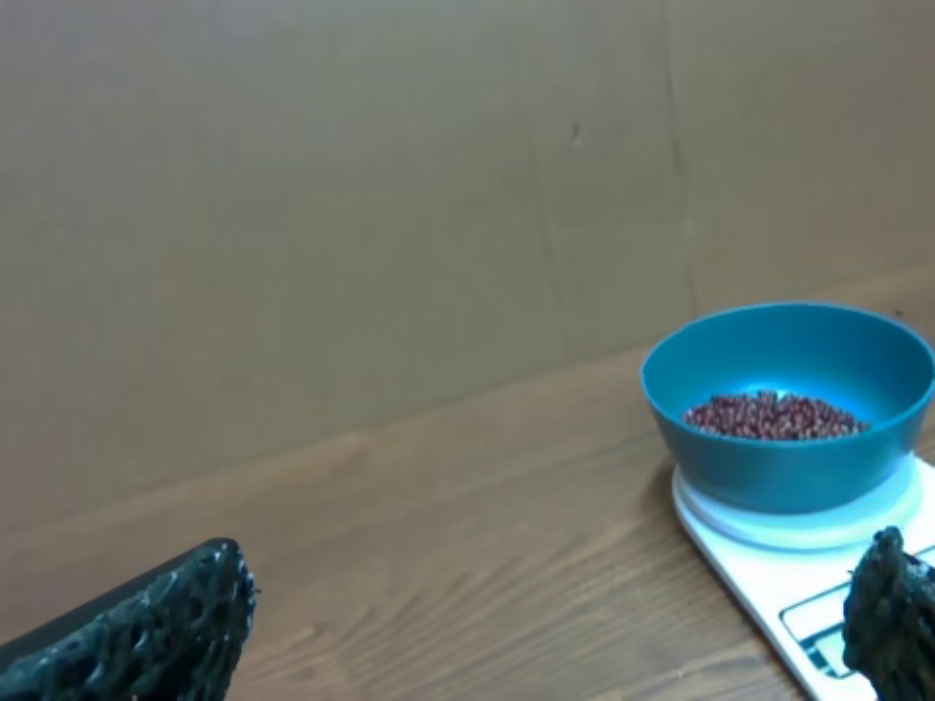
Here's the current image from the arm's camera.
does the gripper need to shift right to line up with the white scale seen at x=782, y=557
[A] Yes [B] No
[A] Yes

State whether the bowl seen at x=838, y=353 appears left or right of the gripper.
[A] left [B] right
[B] right

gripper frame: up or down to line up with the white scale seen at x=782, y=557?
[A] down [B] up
[A] down

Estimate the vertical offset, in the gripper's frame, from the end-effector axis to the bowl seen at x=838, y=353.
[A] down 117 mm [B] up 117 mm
[A] down 117 mm

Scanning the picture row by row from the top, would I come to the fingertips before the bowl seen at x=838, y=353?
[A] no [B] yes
[A] no

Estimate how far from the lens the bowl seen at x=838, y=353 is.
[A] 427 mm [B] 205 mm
[A] 427 mm

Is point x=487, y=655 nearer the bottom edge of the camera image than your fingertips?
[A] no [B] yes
[B] yes

